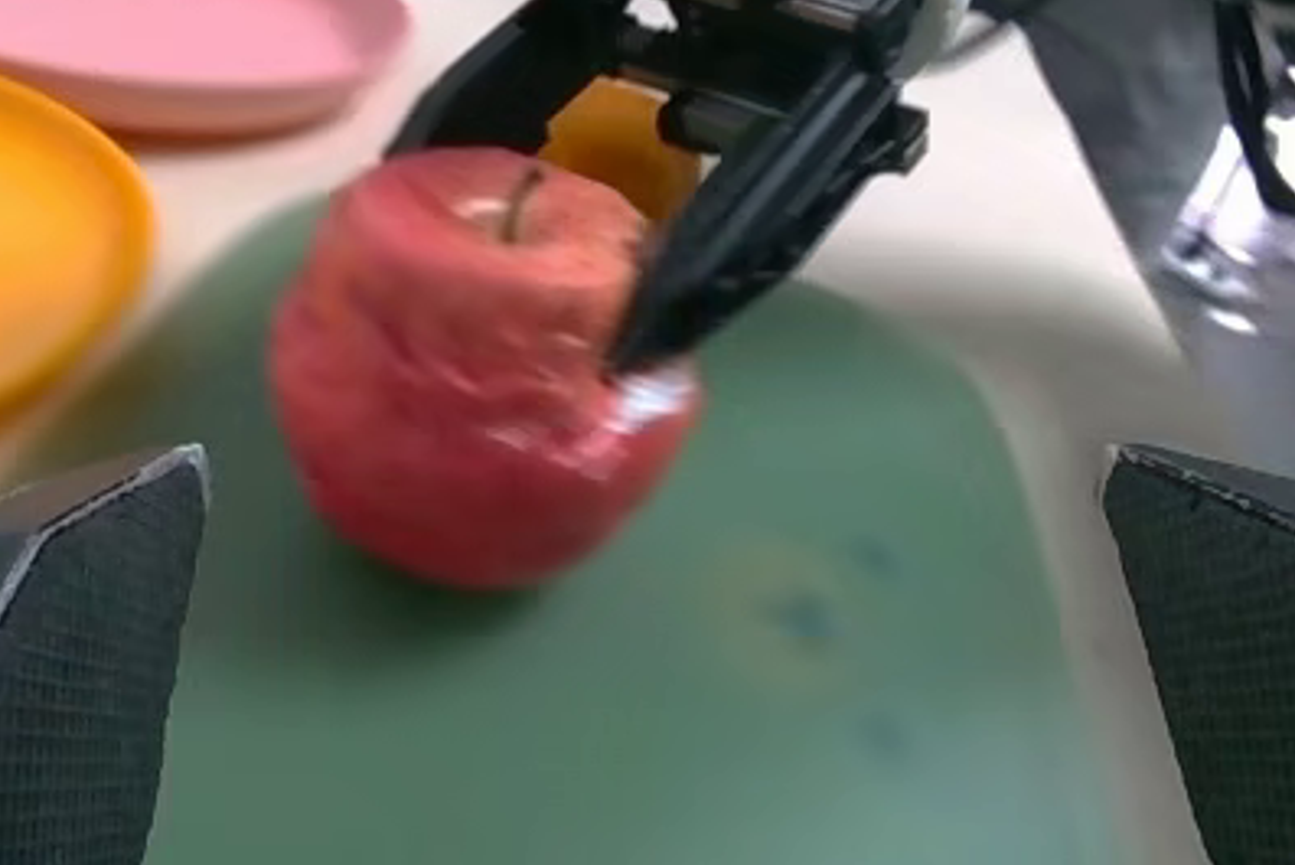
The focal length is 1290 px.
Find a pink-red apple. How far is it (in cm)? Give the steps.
Position in the image: (461, 432)
Opposite edges: (387, 560), (578, 177)
Apparent size = sqrt((578 - 387)^2 + (560 - 177)^2) = 428 px
Physical size: about 7.9 cm
Distance from the camera = focal length * physical size / apparent size = 1290 * 7.9 / 428 = 23.8 cm
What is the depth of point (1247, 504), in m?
0.082
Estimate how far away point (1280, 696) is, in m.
0.078
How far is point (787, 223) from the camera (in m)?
0.226
